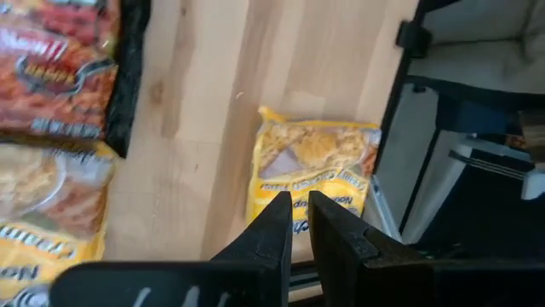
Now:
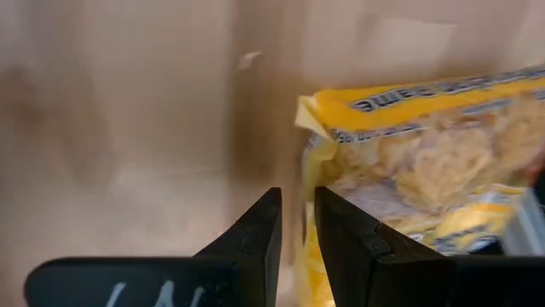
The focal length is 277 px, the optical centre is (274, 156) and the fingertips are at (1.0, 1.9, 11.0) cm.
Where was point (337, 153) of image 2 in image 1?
[270, 130]
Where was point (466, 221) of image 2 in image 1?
[337, 189]
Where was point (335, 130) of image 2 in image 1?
[271, 120]
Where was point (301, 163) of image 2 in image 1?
[255, 137]
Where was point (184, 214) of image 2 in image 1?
[199, 158]
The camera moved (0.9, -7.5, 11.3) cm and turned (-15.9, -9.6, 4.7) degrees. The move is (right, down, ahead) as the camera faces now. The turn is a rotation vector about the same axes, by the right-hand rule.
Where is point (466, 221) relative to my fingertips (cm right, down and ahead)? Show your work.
Same point in image 1: (337, 189)
Lens distortion: small
Corrected for the turn = (337, 189) rotated by (15.9, 9.6, -4.7) degrees = (389, 104)
Shift in y = 104 - 221 = -117 px
Pixels from centre = 104 - 156 = -52 px
Depth = (focal length * move down - pixels from centre * move ahead) / shift = (277 * (-7.5) - (-52) * 11.3) / (-117) = (-2077.5 - (-587.6)) / (-117) = -1489.9 / (-117) = 12.7 cm
Right of the camera = (x - centre x) * depth / focal length = (466 - 274) * 12.7 / 277 = 8.8 cm
Down from the camera = (y - centre y) * depth / focal length = (221 - 156) * 12.7 / 277 = 3.0 cm
Offset = (right, down, depth) - fingertips = (8.8, 3.0, 12.7) - (1.0, 1.9, 11.0) = (7.8, 1.1, 1.7) cm
Between the fingers? no
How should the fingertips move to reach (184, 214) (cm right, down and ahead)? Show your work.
Same point in image 1: (199, 158)
Lens distortion: small
Corrected for the turn = (199, 158) rotated by (15.9, 9.6, -4.7) degrees = (243, 85)
Shift in y = 85 - 214 = -129 px
Pixels from centre = 85 - 156 = -71 px
Depth = (focal length * move down - pixels from centre * move ahead) / shift = (277 * (-7.5) - (-71) * 11.3) / (-129) = (-2077.5 - (-802.3)) / (-129) = -1275.2 / (-129) = 9.9 cm
Right of the camera = (x - centre x) * depth / focal length = (184 - 274) * 9.9 / 277 = -3.2 cm
Down from the camera = (y - centre y) * depth / focal length = (214 - 156) * 9.9 / 277 = 2.1 cm
Offset = (right, down, depth) - fingertips = (-3.2, 2.1, 9.9) - (1.0, 1.9, 11.0) = (-4.2, 0.2, -1.1) cm
Between the fingers? maybe
